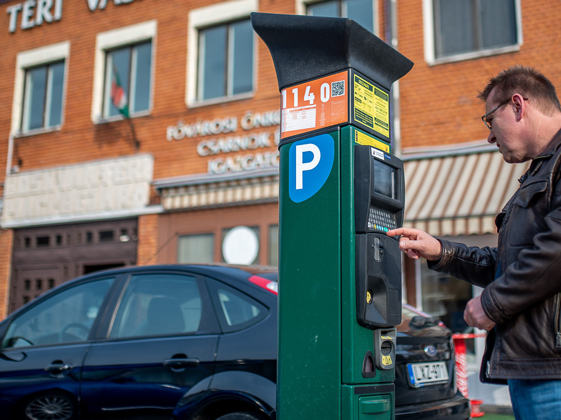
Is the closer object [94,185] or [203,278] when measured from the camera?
[203,278]

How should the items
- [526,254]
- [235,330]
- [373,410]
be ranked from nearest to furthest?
1. [526,254]
2. [373,410]
3. [235,330]

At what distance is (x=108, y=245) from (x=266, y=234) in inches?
126

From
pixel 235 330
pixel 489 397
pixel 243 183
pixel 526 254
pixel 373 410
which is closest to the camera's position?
pixel 526 254

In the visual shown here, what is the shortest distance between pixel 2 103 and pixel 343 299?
490 inches

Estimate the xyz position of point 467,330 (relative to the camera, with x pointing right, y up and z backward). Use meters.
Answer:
(2.65, -1.71, -8.93)

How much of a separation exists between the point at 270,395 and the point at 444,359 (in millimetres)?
1198

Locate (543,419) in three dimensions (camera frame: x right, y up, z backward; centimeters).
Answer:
(86, -68, -204)

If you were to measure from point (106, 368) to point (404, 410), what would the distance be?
1847mm

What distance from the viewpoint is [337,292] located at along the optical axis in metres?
2.51

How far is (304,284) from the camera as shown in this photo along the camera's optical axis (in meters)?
2.62

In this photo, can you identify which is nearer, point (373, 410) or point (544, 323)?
point (544, 323)

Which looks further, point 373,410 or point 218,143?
point 218,143

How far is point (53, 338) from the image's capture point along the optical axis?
4.54m

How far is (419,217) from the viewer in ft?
27.7

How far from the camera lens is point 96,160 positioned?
461 inches

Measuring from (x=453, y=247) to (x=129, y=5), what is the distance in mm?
10814

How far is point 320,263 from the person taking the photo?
2578mm

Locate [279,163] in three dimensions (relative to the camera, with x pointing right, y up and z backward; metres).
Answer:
(0.00, 0.21, -2.81)

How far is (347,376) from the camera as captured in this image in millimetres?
2449

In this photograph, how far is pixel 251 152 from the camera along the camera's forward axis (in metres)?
10.4

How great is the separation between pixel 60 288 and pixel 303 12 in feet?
24.3

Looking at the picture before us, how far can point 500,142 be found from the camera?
95.3 inches
